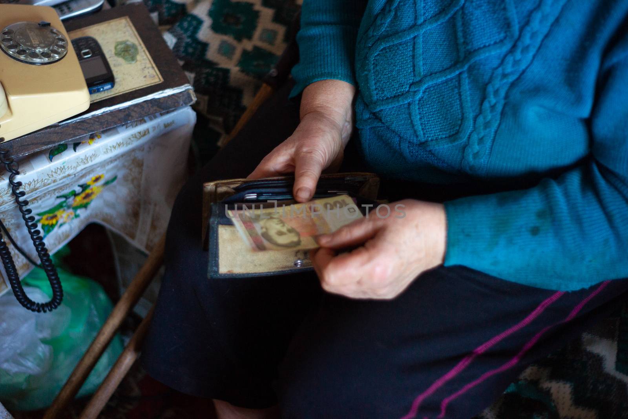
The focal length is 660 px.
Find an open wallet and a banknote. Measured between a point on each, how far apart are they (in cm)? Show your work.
Open wallet: at (257, 194), depth ≈ 73.5 cm
Banknote: at (293, 222), depth ≈ 71.4 cm
Difference across the image ≈ 5.1 cm
Depth difference = 73.5 - 71.4 = 2.1 cm
Total distance = √(difference across the image² + depth difference²) = √(5.1² + 2.1²) = 5.5 cm
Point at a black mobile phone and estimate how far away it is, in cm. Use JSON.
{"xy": [94, 64], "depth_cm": 84.3}
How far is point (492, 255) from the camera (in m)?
0.672
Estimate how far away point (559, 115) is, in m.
0.684
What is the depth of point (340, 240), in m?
0.677
